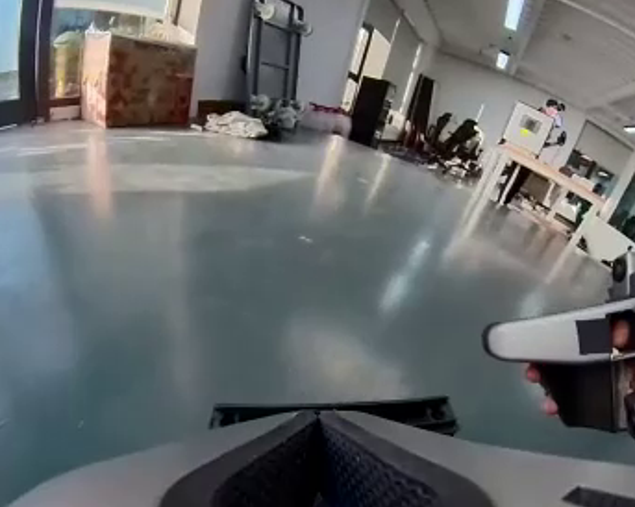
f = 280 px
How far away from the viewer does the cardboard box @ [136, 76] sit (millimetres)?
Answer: 1239 mm.
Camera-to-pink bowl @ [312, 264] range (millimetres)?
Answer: I don't see the pink bowl anywhere in the frame.
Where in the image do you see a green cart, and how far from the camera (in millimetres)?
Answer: I can't spot any green cart.
